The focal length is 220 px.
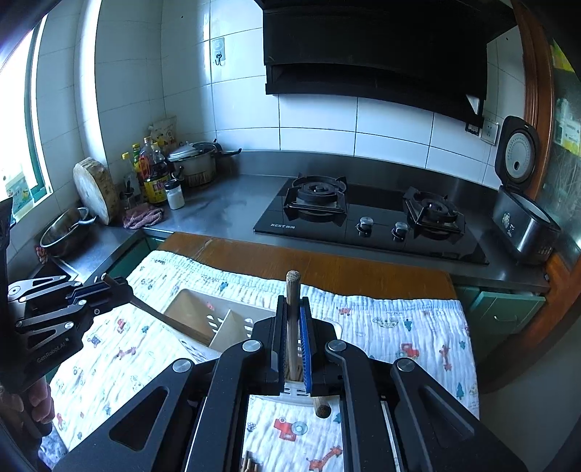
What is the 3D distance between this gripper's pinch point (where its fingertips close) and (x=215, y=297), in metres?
0.149

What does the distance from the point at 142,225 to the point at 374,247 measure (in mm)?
771

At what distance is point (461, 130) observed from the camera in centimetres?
64.0

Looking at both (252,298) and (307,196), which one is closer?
(252,298)

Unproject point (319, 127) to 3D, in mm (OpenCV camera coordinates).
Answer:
(125, -505, 839)

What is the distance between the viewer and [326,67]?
631mm

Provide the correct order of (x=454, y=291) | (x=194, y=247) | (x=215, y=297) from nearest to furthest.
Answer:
(x=215, y=297) → (x=454, y=291) → (x=194, y=247)

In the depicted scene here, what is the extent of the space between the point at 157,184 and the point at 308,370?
0.914m

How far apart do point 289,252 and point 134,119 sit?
986mm

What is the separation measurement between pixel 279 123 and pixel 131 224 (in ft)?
2.399

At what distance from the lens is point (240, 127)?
915mm

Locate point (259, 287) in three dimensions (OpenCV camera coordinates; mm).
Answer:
(-61, 81, 446)

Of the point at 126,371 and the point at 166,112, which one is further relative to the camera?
the point at 166,112

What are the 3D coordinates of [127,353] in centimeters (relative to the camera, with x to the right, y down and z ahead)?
(-30.3, 19.9, 30.1)

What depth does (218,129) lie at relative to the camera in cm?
94.2

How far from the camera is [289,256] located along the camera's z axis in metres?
0.531

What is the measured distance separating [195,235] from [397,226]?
588mm

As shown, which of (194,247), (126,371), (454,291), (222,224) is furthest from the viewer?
(222,224)

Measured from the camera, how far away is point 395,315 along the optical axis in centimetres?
37.5

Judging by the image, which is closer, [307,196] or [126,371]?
[126,371]

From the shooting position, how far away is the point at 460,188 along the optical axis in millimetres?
769

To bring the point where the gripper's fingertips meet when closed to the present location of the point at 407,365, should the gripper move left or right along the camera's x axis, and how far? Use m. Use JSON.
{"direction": "right", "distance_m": 0.040}

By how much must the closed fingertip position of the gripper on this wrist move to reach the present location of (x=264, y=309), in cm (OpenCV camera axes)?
(-2.8, 3.1, 10.7)

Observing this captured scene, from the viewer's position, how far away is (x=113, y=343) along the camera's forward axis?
312 millimetres

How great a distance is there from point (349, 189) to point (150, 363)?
86.6cm

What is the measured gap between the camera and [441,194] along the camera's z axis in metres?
0.816

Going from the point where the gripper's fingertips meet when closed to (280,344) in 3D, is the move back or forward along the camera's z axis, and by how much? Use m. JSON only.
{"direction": "back", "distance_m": 0.047}
